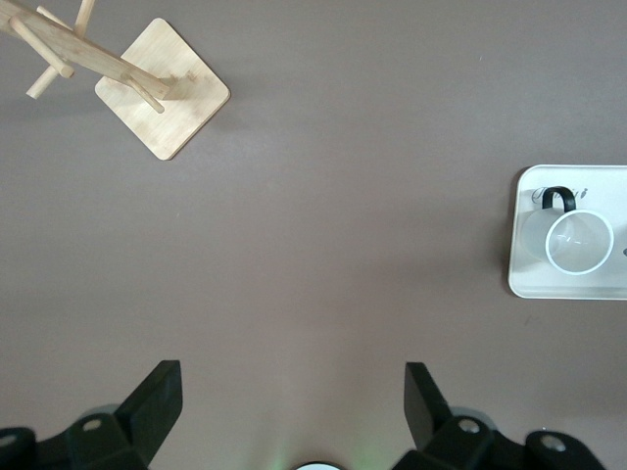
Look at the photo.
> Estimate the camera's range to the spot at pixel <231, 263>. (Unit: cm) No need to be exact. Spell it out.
Sixty-five centimetres
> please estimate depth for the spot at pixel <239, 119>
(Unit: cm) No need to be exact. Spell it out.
Sixty-one centimetres
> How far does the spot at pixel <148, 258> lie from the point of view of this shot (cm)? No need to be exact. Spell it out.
Sixty-six centimetres
